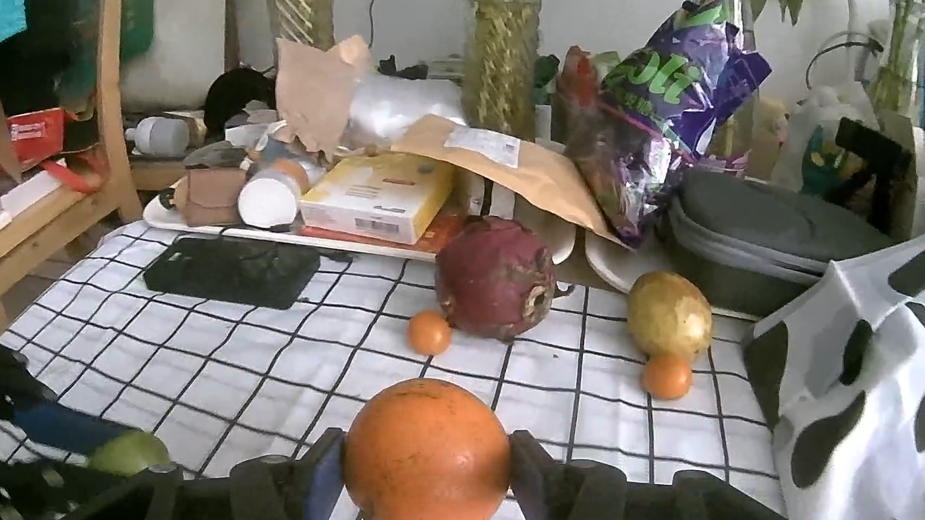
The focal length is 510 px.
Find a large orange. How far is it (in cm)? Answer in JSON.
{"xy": [425, 450], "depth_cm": 11.8}
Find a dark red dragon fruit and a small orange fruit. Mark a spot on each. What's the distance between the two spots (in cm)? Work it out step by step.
Dark red dragon fruit: pixel (496, 289), depth ≈ 29.1 cm
Small orange fruit: pixel (428, 331), depth ≈ 31.3 cm
Offset across the image ≈ 4.6 cm
Depth offset = 31.3 - 29.1 = 2.2 cm
Total distance = sqrt(offset across the image^2 + depth offset^2) = sqrt(4.6^2 + 2.2^2) = 5.1 cm
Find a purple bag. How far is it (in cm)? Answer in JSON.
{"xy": [638, 127], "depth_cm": 35.4}
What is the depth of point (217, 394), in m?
0.29
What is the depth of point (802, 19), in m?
0.64
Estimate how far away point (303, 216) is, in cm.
42.8
